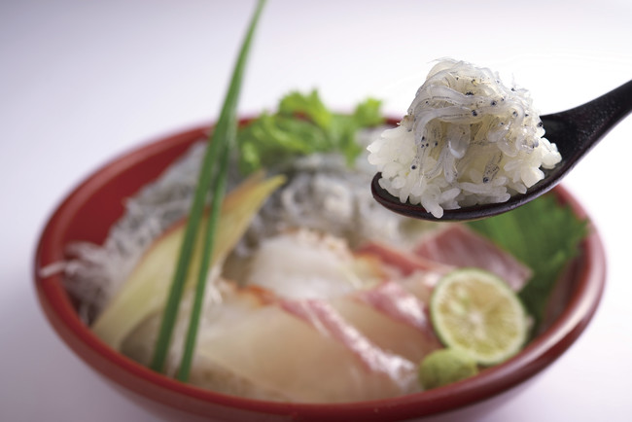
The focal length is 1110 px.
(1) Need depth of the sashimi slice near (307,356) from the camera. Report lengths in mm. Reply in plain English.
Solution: Maybe 358 millimeters.
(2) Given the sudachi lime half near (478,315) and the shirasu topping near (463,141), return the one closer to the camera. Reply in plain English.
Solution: Looks like the shirasu topping.
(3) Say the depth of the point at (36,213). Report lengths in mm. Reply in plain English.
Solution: Estimated at 513 millimeters.
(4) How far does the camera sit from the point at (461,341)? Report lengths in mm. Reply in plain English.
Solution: 365 millimeters from the camera.
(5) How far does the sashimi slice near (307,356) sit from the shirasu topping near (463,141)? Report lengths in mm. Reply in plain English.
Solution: Roughly 106 millimeters.
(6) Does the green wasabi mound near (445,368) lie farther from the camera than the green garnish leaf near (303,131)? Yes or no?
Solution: no
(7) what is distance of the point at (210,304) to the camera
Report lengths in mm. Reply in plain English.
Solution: Roughly 385 millimeters from the viewpoint.
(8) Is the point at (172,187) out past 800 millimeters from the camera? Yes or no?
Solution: no
